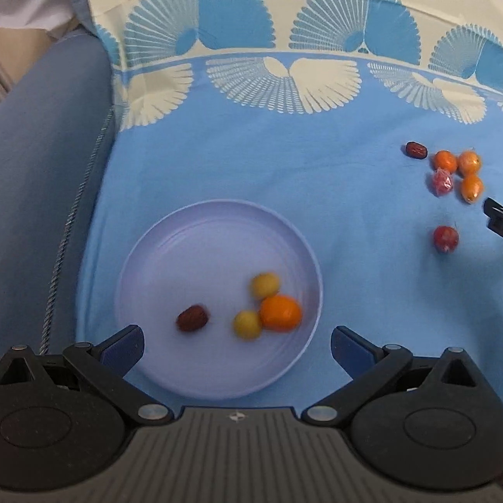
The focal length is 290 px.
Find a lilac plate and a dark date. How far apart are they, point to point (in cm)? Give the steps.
Lilac plate: at (179, 248), depth ≈ 30.5 cm
Dark date: at (192, 318), depth ≈ 26.0 cm
Difference in the image plane ≈ 6.9 cm
Depth difference = 30.5 - 26.0 = 4.5 cm
Distance = √(difference in the image plane² + depth difference²) = √(6.9² + 4.5²) = 8.2 cm
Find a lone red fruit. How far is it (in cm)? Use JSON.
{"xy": [446, 238], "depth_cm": 26.3}
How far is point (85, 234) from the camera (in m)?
0.327
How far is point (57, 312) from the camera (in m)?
0.259
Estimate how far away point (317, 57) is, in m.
0.421
